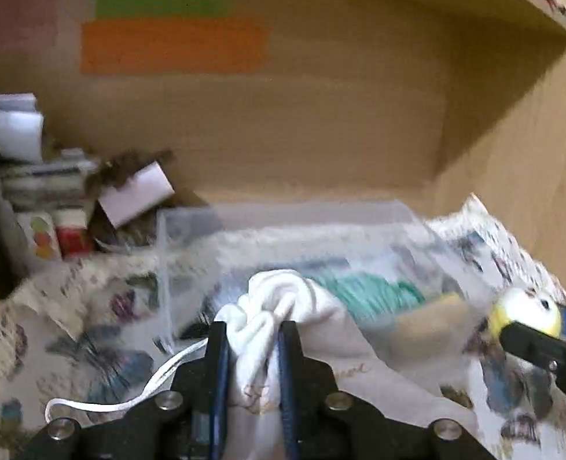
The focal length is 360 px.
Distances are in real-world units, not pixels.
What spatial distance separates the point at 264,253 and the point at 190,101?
191 millimetres

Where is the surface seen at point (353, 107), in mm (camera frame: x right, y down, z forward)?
(96, -165, 455)

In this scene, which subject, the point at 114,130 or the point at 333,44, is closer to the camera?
the point at 114,130

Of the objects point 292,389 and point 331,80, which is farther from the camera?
point 331,80

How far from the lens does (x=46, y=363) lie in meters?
0.213

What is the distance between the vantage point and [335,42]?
40.0 centimetres

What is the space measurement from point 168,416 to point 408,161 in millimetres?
537

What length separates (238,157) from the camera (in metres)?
0.430

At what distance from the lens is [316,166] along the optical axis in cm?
47.8

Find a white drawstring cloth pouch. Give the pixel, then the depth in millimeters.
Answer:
(267, 389), 96 millimeters

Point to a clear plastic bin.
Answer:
(290, 222)

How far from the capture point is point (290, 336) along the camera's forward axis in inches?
4.15

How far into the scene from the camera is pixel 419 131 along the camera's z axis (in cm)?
51.3

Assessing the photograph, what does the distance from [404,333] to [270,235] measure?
22.0cm

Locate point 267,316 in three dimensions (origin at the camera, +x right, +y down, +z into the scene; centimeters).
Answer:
(-0.5, 2.8, 11.2)

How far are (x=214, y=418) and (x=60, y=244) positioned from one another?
0.278 metres

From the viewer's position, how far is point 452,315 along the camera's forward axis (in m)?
0.251

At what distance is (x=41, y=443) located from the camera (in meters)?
0.055

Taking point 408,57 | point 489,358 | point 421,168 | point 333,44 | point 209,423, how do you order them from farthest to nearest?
point 421,168
point 408,57
point 333,44
point 489,358
point 209,423
